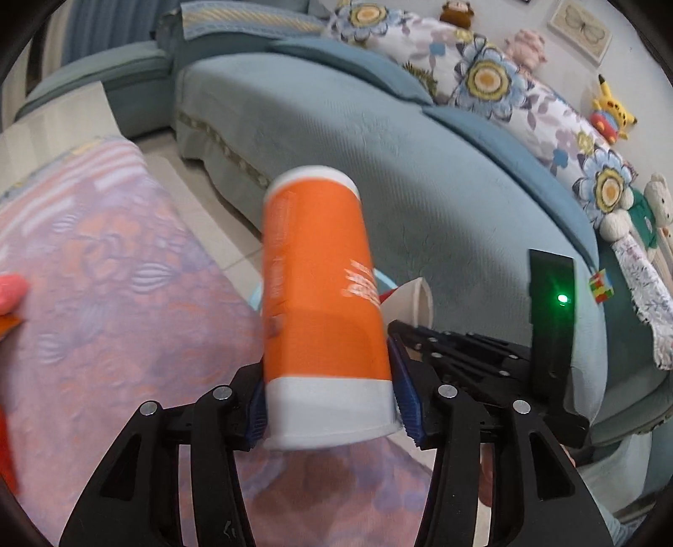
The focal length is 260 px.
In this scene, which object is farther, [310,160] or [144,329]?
[310,160]

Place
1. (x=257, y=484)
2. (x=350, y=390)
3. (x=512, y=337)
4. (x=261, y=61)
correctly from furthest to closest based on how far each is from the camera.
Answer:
(x=261, y=61)
(x=512, y=337)
(x=257, y=484)
(x=350, y=390)

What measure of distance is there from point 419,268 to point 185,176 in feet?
2.731

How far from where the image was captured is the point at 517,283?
321 millimetres

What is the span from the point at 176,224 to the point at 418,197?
1.067 feet

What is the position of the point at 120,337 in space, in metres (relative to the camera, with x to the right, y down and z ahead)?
(-0.125, 0.034, 0.108)

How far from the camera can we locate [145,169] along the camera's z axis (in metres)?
0.190

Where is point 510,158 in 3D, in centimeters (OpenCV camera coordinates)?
(45.3, -31.2, 50.8)

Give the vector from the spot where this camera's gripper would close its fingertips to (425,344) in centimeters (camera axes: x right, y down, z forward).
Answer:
(6.7, 1.5, 5.2)

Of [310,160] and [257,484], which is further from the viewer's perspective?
[310,160]

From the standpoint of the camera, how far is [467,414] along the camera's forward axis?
6.0 centimetres

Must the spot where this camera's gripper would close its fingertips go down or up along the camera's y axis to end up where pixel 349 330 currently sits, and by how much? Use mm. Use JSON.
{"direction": "up", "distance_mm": 19}

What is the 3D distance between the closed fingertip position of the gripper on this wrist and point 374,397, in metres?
0.059

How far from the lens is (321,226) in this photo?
0.324 ft

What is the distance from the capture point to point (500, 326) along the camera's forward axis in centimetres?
36.5

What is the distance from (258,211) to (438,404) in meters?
0.638

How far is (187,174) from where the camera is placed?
0.765m

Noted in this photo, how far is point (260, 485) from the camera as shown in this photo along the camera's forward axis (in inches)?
3.68

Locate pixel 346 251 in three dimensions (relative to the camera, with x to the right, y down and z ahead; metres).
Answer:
(0.004, -0.010, 0.097)

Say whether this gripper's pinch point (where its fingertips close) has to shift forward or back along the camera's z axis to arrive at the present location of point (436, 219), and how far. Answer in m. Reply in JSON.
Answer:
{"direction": "forward", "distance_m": 0.230}

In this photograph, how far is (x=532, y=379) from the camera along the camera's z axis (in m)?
0.113

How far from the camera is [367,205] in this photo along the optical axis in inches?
16.58

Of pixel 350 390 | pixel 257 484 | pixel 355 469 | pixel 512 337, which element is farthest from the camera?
pixel 512 337

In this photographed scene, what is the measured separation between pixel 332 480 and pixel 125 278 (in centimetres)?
17.4

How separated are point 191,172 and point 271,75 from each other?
1.609ft

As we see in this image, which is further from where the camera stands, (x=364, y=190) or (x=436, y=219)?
(x=364, y=190)

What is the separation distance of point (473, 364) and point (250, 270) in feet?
1.930
